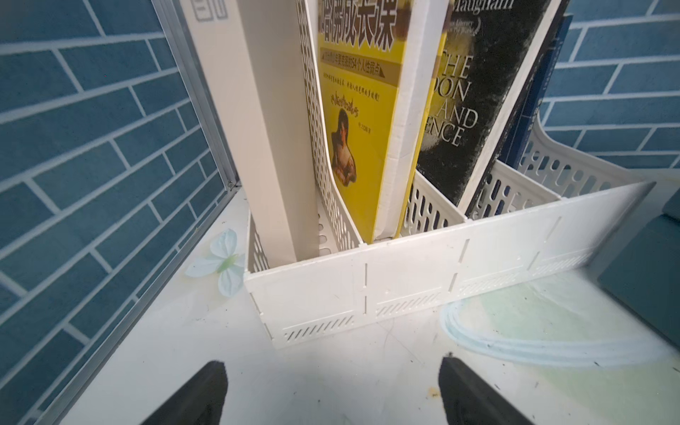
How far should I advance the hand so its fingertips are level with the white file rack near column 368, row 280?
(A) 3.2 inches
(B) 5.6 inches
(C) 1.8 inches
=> A
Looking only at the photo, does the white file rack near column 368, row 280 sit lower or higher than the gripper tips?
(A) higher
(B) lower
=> A
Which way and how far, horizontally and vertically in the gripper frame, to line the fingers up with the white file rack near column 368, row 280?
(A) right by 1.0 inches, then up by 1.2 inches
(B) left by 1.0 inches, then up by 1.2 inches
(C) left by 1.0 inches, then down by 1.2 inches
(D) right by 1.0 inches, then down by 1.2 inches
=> D
